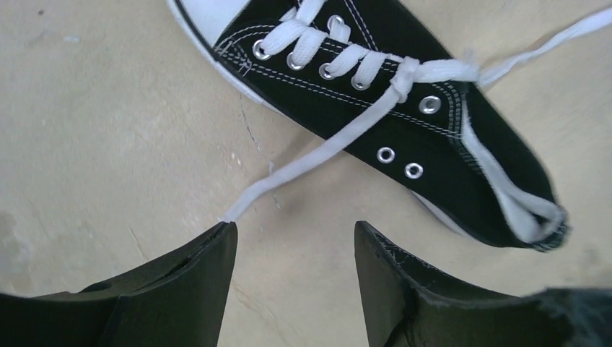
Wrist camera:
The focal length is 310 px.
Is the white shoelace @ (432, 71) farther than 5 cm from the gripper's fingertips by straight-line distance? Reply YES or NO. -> YES
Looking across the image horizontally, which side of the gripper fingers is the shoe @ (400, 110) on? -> right
